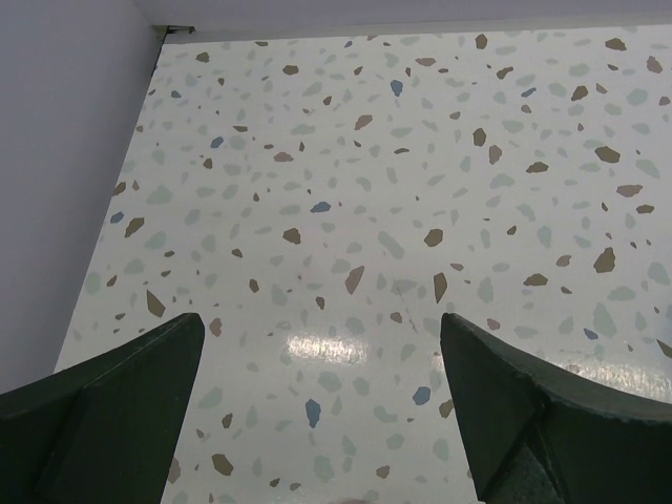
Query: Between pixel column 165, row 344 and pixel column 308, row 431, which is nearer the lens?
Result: Closer: pixel column 165, row 344
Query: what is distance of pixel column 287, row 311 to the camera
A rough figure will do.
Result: It's 37 cm away.
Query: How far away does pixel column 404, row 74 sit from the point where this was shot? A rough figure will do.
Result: I'd say 43 cm.
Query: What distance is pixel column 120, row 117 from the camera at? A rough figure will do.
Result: It's about 48 cm away.
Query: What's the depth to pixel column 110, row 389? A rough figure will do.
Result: Pixel column 110, row 389 sits about 9 cm away.
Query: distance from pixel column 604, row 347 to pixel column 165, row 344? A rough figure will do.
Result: About 33 cm, straight-line.
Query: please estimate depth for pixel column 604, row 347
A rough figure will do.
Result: Roughly 31 cm from the viewpoint.
